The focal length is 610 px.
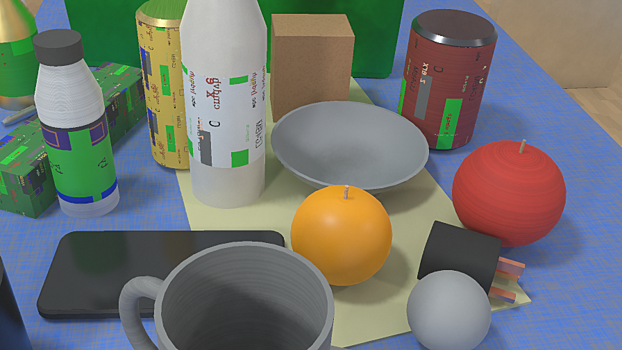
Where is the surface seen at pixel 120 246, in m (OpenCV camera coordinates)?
(-0.134, 0.050, 0.428)

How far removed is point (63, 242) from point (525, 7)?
1819 mm

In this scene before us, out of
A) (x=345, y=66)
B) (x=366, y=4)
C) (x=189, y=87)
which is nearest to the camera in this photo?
(x=189, y=87)

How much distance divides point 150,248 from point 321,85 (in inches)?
8.97

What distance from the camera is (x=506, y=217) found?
1.380 feet

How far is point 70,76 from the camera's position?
40.3 cm

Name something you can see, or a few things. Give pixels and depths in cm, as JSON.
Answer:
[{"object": "ball", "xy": [448, 311], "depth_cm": 35.1}, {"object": "plug", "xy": [468, 257], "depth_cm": 40.5}, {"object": "bowl", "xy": [349, 146], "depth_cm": 55.4}, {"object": "box", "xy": [309, 60], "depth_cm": 55.0}]

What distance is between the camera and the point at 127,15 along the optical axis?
2.022ft

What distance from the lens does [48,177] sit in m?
0.464

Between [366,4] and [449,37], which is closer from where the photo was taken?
[449,37]

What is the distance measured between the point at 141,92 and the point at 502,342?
38.0cm

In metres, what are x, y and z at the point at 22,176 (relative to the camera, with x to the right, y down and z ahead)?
(-0.207, 0.001, 0.437)

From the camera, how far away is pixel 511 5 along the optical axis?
75.39 inches

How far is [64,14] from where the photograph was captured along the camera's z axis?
2.514 ft

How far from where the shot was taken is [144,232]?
1.447 feet

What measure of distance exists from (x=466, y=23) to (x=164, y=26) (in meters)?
0.256

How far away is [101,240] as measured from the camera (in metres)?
0.432

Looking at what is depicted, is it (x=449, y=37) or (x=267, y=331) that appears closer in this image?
(x=267, y=331)
